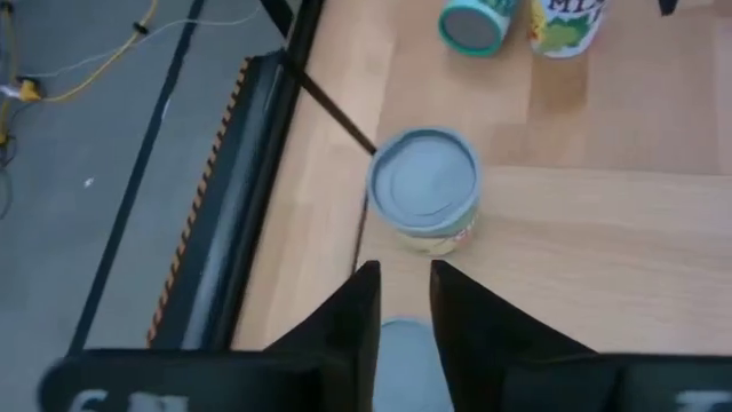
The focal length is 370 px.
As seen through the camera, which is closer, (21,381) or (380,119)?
(380,119)

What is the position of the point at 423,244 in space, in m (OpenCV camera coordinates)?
(0.033, 0.021, 0.227)

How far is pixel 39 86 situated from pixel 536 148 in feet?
8.722

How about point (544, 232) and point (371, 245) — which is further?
point (371, 245)

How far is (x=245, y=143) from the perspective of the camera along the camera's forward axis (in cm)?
38.6

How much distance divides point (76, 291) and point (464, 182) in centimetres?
177.5

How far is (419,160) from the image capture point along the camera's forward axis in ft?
0.696

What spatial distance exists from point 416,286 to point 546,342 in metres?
0.211

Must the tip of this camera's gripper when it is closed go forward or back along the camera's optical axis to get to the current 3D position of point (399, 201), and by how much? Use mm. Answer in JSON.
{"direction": "forward", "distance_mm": 98}

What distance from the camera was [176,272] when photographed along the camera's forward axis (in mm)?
359

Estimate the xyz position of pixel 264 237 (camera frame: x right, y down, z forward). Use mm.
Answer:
(-104, 27, 367)

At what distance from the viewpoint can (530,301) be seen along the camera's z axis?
24.6 centimetres

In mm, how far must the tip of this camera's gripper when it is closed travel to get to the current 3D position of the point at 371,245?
179

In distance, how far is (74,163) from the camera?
1686mm

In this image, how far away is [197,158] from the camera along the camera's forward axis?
1.478 metres

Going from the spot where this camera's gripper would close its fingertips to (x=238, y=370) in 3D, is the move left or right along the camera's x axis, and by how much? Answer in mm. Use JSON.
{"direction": "left", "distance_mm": 23}

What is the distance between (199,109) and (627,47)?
5.195 ft

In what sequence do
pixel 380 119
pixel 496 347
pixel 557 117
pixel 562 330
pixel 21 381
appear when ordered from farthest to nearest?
pixel 21 381, pixel 380 119, pixel 557 117, pixel 562 330, pixel 496 347

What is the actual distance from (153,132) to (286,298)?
1.572m

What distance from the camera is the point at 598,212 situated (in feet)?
0.824

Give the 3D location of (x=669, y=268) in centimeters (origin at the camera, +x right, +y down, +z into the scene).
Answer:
(18.8, 3.6, 23.0)

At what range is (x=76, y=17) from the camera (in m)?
2.155

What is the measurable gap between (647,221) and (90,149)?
2074 mm

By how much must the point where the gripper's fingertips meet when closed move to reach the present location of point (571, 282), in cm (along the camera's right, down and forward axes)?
(12.3, 2.8, 13.3)

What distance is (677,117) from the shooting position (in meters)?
0.295

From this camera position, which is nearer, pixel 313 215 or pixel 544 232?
pixel 544 232

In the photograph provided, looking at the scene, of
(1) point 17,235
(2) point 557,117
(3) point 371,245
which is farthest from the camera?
(1) point 17,235
